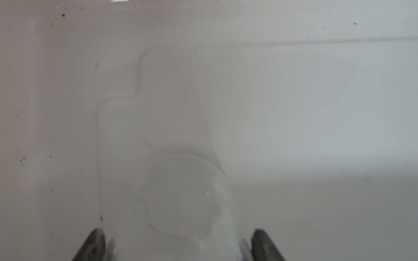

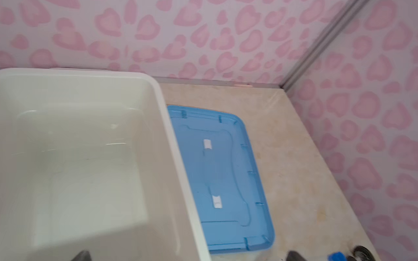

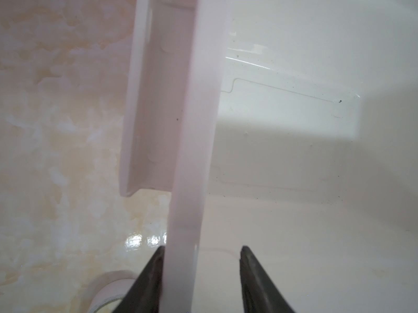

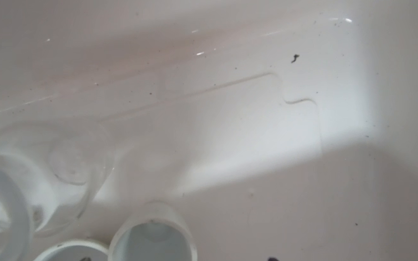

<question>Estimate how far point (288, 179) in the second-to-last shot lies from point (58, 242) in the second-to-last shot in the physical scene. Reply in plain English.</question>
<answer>That's roughly 32.5 cm.</answer>
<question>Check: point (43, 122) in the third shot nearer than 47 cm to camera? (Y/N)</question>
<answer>Y</answer>
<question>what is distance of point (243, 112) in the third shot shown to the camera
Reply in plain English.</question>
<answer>Roughly 24.9 cm from the viewpoint.</answer>
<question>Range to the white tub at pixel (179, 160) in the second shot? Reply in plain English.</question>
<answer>The camera is 30.5 cm from the white tub at pixel (179, 160) in the second shot.</answer>
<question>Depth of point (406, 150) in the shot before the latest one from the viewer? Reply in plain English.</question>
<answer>It's about 23.6 cm away.</answer>
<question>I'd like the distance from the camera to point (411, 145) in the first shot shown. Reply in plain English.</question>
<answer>Close to 13.9 cm.</answer>
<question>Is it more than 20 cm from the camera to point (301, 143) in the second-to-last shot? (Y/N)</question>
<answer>Y</answer>
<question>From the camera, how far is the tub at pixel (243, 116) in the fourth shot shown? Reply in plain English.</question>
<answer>Estimated at 13.8 cm.</answer>
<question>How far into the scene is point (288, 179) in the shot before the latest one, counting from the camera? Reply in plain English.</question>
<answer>28.1 cm.</answer>
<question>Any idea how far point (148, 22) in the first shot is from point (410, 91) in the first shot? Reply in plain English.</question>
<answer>Roughly 11.6 cm.</answer>
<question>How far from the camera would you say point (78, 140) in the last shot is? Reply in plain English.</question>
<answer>Estimated at 12.2 cm.</answer>
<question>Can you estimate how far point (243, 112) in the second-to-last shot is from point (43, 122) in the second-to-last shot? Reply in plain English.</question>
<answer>I'd say 24.5 cm.</answer>
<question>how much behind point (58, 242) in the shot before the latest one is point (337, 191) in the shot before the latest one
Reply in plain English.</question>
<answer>9.3 cm.</answer>
